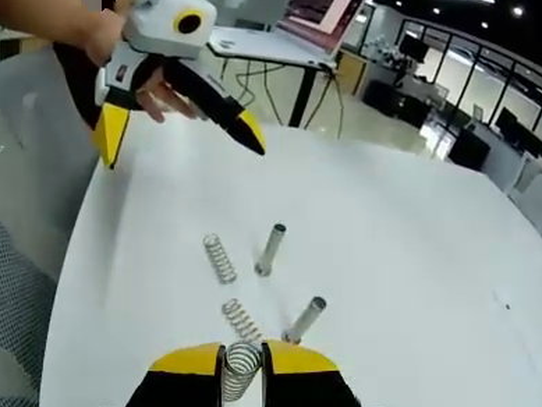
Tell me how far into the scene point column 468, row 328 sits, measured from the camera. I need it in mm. 292 mm.
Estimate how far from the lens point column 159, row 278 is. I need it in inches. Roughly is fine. 10 in.
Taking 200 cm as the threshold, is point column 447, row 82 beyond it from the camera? Yep.
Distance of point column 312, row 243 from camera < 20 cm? Nope.
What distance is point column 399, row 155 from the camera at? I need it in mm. 713 mm.
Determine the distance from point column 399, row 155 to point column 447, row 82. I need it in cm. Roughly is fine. 537 cm.
